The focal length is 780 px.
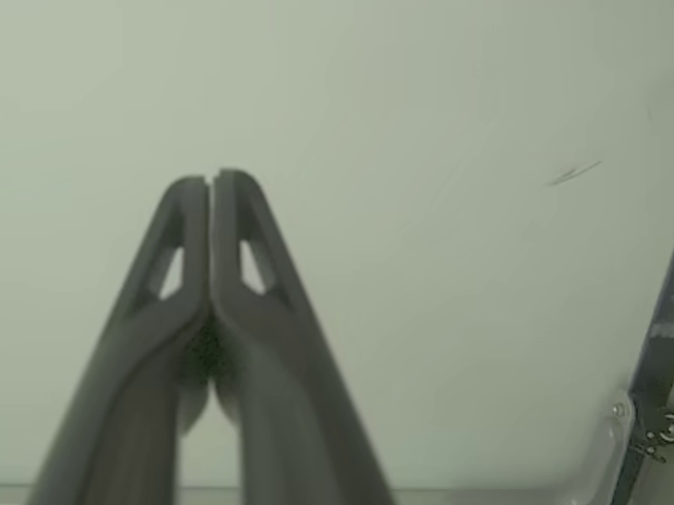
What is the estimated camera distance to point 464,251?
957 mm

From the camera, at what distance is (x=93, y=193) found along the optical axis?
2.768ft

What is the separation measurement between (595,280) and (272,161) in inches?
16.63

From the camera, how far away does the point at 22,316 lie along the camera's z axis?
3.027ft

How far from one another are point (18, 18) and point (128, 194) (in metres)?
0.225

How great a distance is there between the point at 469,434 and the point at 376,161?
454mm

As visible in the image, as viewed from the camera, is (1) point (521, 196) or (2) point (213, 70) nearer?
(2) point (213, 70)

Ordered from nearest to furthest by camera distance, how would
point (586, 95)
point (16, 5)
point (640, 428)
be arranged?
point (16, 5) < point (586, 95) < point (640, 428)

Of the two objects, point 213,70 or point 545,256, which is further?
point 545,256

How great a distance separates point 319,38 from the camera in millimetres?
784

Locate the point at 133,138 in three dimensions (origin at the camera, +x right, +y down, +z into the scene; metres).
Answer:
(-0.215, -0.123, 0.813)

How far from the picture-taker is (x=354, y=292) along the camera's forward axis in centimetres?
97.3

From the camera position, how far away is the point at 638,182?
0.934m

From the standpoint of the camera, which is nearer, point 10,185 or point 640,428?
point 10,185

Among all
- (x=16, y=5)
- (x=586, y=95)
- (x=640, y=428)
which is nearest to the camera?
(x=16, y=5)

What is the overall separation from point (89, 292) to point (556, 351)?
0.590m

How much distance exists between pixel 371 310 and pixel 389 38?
1.125 ft

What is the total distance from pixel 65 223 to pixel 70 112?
13.9cm

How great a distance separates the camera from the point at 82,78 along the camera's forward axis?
766 mm

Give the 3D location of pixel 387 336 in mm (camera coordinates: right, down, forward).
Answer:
(60, 105, 1019)

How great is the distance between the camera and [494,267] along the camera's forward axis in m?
0.976

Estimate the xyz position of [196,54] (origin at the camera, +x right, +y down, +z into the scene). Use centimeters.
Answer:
(-13.9, -20.0, 77.2)

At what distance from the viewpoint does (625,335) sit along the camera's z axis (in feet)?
3.483
